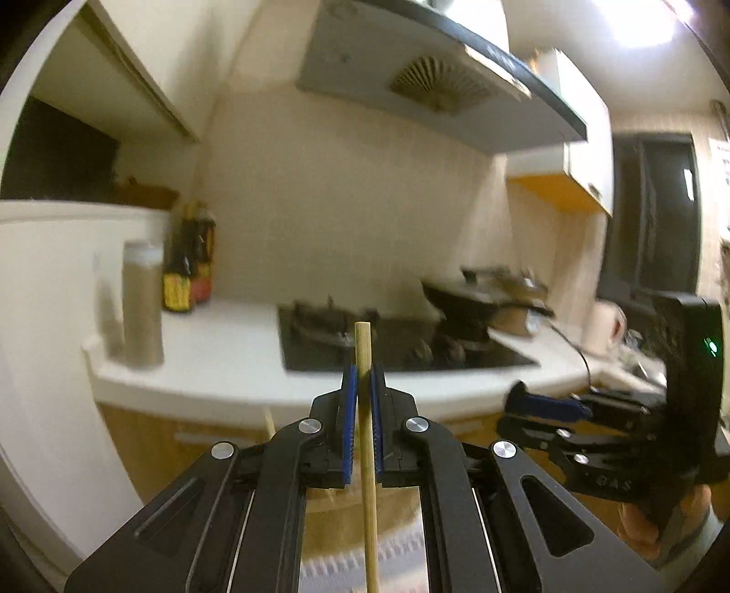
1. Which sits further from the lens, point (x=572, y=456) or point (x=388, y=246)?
Point (x=388, y=246)
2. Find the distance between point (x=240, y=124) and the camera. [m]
0.728 m
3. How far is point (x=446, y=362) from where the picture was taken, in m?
0.644 m
